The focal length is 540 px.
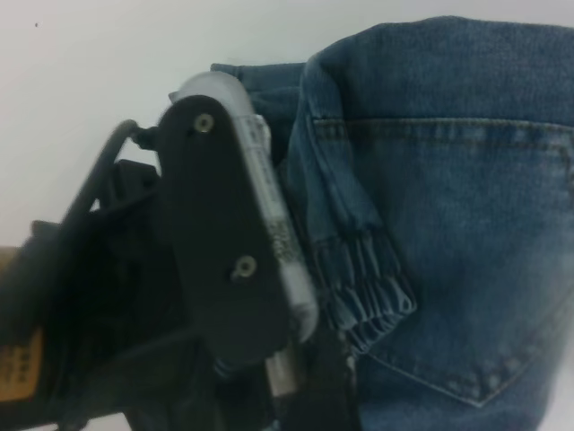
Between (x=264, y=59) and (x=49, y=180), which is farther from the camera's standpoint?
(x=49, y=180)

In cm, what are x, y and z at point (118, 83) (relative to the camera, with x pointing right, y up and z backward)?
(-12.7, 10.7, -42.8)

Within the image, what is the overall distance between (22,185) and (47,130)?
0.060 metres

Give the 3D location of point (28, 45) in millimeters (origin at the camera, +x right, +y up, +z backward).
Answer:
(-235, 163, -511)

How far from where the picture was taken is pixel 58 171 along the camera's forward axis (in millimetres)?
472

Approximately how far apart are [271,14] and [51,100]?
241 mm

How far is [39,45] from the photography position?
1.634ft

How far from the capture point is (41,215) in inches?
19.12

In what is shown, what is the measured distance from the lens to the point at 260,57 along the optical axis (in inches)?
13.60

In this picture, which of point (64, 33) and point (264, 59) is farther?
point (64, 33)

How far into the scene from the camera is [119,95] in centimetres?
42.5

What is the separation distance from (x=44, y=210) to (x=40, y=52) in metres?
0.144

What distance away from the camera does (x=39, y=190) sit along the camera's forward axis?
0.489 m

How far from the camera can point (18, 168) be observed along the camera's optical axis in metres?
0.511

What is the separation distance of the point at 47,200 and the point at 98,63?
12.9 cm

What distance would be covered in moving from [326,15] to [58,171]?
277mm

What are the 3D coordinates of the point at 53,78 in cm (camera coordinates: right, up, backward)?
(-20.0, 12.5, -48.3)

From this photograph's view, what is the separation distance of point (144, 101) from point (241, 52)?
9.4 cm

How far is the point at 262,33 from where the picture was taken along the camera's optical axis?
13.64 inches

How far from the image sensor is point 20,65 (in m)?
0.517
